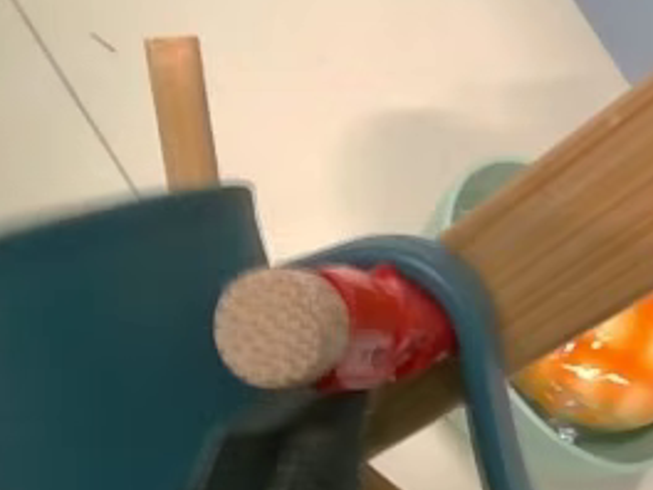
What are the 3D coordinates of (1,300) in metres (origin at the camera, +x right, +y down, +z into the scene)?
(-0.032, 0.006, 0.102)

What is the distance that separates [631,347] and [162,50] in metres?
0.26

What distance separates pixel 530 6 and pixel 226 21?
25.0 centimetres

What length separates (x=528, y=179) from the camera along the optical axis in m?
0.13

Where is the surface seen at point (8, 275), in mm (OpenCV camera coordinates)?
(-31, 3, 102)

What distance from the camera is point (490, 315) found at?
0.13 metres

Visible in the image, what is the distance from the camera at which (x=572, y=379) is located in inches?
14.52

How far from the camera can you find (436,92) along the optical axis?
51.1 centimetres

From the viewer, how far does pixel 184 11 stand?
44.5 cm

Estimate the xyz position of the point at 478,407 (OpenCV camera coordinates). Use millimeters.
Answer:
(20, 21, 125)

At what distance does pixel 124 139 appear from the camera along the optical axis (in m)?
0.39

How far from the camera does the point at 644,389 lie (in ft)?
1.23

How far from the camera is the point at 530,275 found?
5.12 inches

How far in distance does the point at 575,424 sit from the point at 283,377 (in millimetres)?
327

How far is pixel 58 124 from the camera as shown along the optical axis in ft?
1.24
